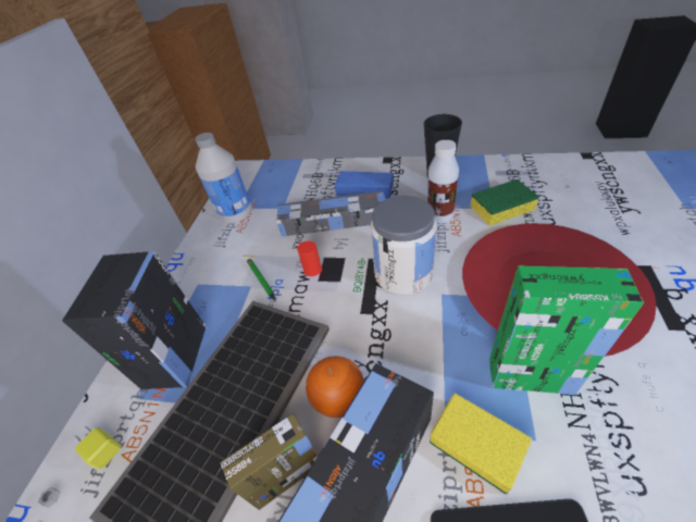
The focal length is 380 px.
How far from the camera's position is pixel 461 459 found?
0.387 meters

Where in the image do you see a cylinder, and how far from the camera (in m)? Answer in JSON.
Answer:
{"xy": [309, 258], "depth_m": 0.576}

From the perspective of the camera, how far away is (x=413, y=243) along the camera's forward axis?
484mm

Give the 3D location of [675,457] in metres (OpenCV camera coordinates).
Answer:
(0.330, 0.198, 0.381)

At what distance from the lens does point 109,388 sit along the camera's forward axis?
509mm

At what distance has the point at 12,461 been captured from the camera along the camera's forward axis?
64.8 centimetres

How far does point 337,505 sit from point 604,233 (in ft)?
1.834

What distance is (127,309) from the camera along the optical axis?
392 mm

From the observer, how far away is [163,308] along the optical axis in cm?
45.6

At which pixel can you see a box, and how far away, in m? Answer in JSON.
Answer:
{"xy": [327, 213], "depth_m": 0.652}

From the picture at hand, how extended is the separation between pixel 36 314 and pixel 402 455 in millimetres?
704

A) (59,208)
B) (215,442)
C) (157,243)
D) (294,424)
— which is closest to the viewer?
(294,424)

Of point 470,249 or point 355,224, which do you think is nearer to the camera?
point 470,249

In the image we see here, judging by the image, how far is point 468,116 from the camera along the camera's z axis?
2382 mm

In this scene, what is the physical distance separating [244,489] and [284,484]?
57mm

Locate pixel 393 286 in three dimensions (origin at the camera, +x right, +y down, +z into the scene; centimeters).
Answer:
(6.5, 3.7, 54.7)

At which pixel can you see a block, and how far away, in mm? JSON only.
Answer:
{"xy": [363, 183], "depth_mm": 720}

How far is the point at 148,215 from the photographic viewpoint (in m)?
0.958

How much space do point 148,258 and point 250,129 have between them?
5.824 feet

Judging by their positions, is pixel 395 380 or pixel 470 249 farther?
pixel 470 249

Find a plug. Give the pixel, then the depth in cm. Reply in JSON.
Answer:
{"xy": [97, 447], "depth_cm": 42.5}
